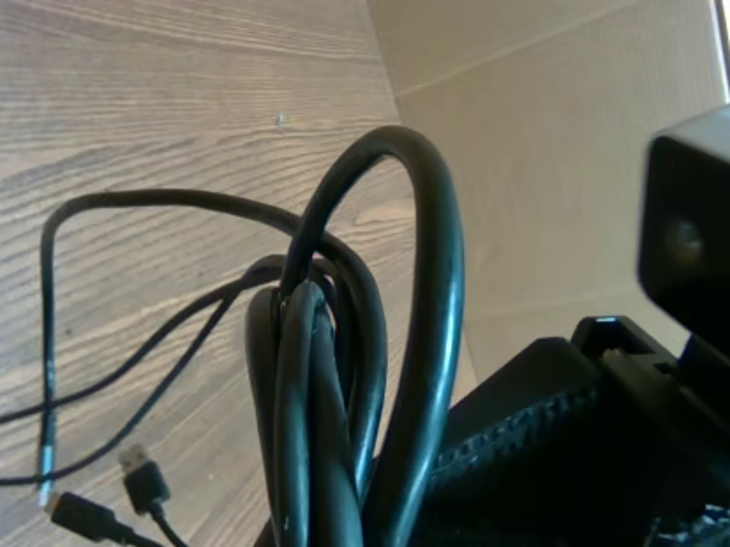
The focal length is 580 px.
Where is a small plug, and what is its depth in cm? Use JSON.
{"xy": [148, 493], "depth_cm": 39.0}
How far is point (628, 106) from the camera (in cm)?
76.3
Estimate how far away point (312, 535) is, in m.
0.072
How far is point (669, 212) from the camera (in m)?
0.117
